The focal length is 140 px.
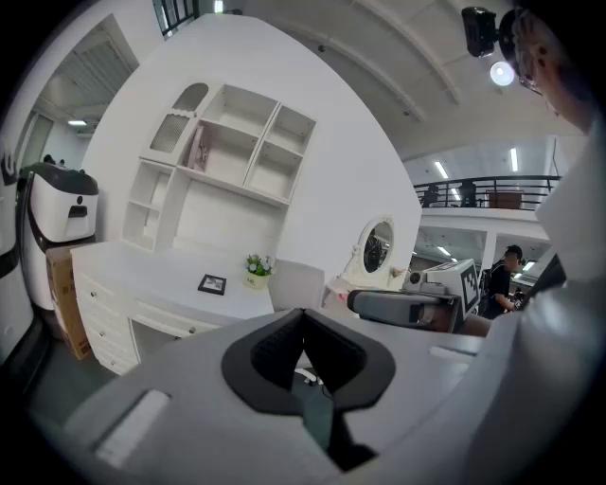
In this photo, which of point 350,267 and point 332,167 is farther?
point 350,267

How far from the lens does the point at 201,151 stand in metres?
0.692

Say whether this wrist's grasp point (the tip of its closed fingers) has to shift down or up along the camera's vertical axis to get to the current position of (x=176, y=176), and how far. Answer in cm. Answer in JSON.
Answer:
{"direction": "up", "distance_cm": 43.6}

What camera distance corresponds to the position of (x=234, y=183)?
2.401 feet

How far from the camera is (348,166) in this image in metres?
1.279

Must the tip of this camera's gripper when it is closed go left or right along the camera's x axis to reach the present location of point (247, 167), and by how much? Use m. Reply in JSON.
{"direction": "left", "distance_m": 0.327}

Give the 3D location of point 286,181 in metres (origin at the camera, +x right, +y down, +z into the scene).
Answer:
(-0.130, -0.479, 1.077)

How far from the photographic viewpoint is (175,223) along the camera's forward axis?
0.795 meters

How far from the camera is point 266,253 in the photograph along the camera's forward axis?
1.093 metres

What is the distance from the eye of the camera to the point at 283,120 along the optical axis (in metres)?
0.906

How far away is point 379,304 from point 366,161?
167.9cm

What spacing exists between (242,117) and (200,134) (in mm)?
460

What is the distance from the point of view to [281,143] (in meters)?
1.032

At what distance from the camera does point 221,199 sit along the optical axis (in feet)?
3.065

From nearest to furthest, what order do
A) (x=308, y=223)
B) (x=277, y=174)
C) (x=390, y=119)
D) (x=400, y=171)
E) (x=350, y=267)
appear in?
(x=277, y=174) < (x=308, y=223) < (x=350, y=267) < (x=400, y=171) < (x=390, y=119)

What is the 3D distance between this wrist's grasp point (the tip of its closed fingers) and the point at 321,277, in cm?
119.0

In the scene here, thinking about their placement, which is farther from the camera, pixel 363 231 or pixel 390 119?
pixel 390 119

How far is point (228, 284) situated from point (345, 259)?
1078 millimetres

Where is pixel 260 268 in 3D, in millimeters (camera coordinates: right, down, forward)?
(-225, 144, 740)

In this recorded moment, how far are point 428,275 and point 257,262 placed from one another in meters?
0.730

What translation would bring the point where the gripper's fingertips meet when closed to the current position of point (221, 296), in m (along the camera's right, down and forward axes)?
(-0.367, 0.186, 0.446)

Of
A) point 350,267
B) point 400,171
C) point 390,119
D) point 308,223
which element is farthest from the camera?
point 390,119

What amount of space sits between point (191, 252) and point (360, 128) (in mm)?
2025

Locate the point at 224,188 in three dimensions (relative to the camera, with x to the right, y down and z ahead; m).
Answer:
(-0.568, -0.385, 0.931)

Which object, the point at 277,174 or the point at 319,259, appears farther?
the point at 319,259

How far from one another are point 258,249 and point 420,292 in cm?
104.3

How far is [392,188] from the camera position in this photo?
1566mm
